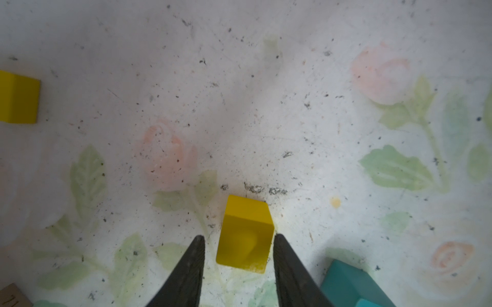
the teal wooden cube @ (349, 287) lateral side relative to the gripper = right
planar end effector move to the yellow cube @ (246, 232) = 0.5 centimeters to the right and 0.3 centimeters up
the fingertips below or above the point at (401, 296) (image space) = above
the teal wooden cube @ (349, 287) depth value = 11.2 centimeters
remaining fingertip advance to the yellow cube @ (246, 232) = 0.6 centimeters
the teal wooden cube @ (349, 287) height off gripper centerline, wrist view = 3.8 centimeters down
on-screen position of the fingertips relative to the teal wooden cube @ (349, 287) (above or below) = above
